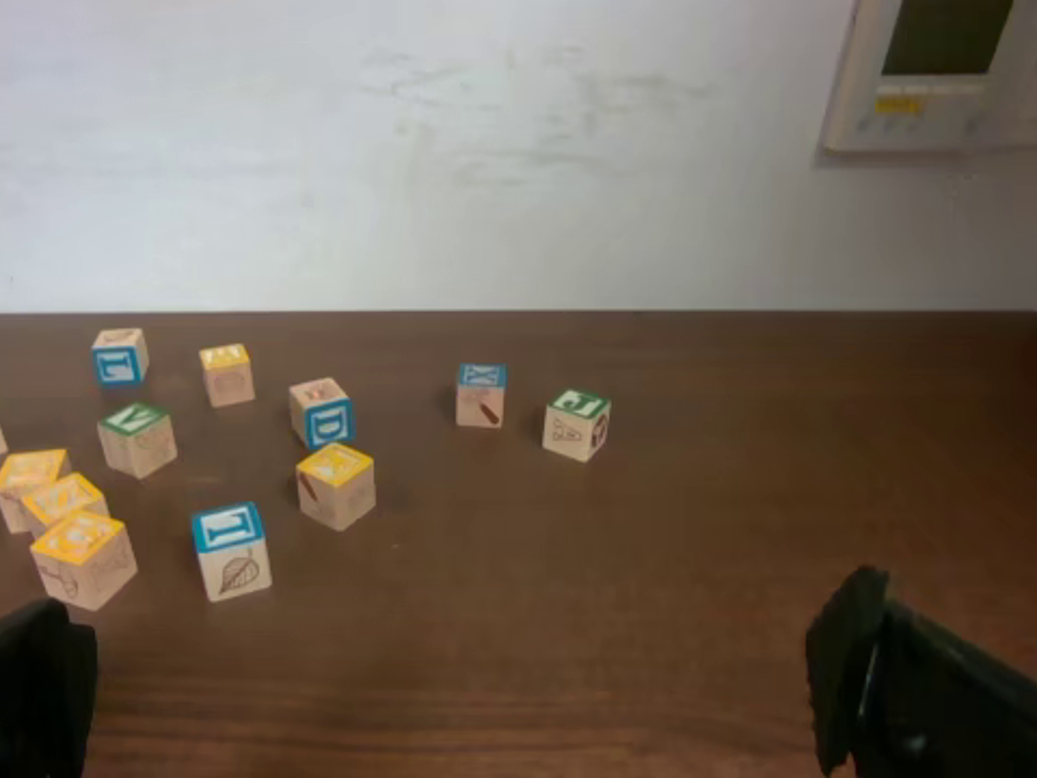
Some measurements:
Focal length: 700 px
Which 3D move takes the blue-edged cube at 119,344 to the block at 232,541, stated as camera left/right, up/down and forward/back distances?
5.0 inches to the right, 4.0 inches down, 6.9 inches back
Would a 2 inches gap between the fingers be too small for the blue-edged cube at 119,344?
no
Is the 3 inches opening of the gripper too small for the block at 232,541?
no
